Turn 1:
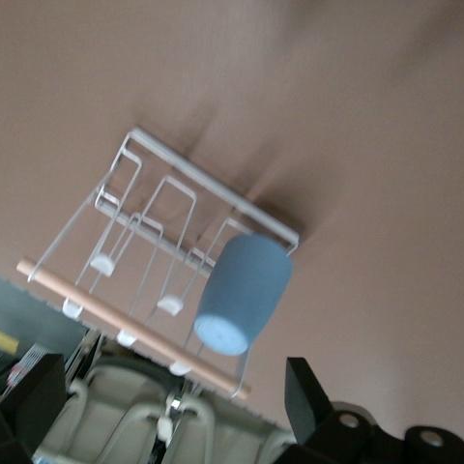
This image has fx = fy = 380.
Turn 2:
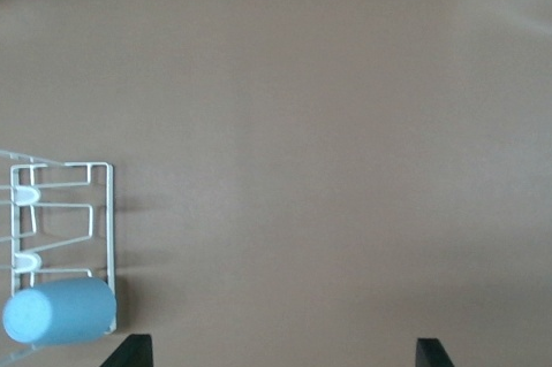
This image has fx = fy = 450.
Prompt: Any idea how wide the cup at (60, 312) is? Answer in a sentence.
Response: It's about 6.6 cm across.

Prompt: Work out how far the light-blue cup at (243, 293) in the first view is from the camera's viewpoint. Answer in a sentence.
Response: The camera is 33.1 cm from the light-blue cup at (243, 293) in the first view.

